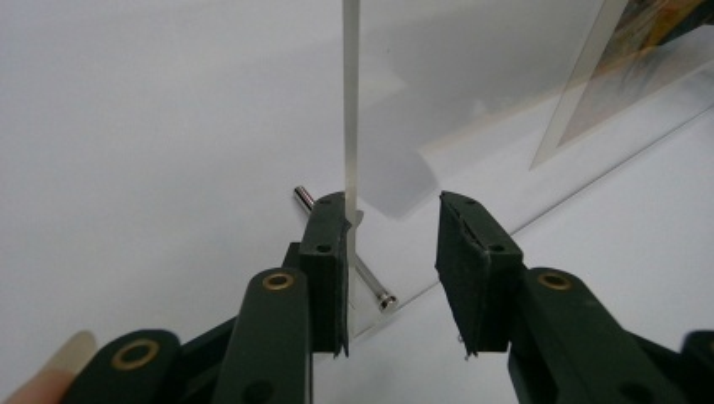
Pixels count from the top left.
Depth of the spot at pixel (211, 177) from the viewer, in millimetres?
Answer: 170 millimetres.
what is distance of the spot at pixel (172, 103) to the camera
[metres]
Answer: 0.192 metres.
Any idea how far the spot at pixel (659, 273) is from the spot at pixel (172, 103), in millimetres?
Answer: 260 millimetres.
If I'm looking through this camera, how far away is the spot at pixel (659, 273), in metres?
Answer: 0.176 metres.
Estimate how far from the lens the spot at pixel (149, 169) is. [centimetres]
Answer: 16.8 centimetres.
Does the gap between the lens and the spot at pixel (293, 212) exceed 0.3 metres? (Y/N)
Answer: N.
